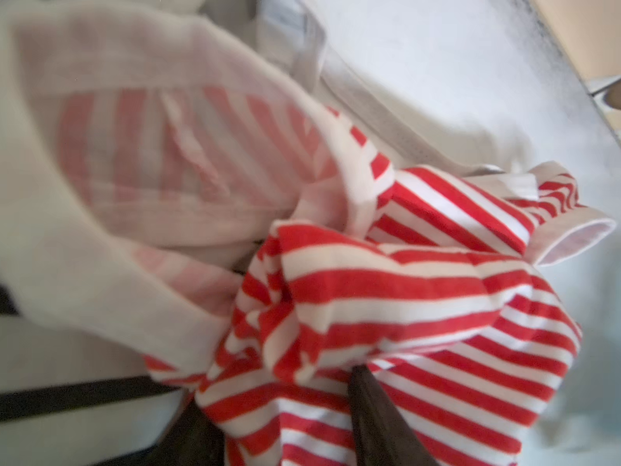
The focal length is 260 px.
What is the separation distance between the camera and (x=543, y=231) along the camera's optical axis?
0.442 ft

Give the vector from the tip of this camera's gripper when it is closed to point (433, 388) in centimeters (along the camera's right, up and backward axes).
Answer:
(5.2, -0.2, -0.4)

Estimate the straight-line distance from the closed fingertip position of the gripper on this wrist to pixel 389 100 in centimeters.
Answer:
12.2

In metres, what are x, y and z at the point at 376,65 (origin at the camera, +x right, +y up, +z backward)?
(0.029, 0.071, -0.120)

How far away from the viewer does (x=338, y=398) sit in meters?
0.08

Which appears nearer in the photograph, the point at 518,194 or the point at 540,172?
the point at 518,194

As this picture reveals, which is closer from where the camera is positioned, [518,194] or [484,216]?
[484,216]

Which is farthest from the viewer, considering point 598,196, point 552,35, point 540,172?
point 598,196

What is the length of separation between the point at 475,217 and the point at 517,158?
0.377 feet

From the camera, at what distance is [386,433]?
6.5 cm

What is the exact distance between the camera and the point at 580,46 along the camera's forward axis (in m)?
0.23

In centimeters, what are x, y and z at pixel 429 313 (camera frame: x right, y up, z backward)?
(3.3, -2.1, -7.7)

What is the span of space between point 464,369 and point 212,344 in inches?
3.68

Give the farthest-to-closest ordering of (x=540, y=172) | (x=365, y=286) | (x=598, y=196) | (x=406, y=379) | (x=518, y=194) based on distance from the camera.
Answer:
(x=598, y=196), (x=540, y=172), (x=518, y=194), (x=406, y=379), (x=365, y=286)

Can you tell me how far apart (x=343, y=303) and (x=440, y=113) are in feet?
0.41

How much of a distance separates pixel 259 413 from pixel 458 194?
3.99 inches

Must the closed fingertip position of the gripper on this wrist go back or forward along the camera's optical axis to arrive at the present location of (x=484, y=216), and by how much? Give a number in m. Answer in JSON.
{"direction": "forward", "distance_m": 0.018}

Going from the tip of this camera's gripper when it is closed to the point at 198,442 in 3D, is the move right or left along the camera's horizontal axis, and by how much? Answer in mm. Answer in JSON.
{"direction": "left", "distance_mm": 19}

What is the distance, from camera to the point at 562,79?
0.20 metres

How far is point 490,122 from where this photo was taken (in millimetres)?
168

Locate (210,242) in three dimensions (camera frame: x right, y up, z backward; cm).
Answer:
(-3.3, -0.3, -8.3)

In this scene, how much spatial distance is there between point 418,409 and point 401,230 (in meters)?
0.06

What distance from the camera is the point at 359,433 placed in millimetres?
77

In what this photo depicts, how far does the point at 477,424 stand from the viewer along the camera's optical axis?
99 mm

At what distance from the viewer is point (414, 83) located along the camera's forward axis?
0.13 m

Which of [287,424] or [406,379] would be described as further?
[406,379]

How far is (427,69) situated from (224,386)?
0.16m
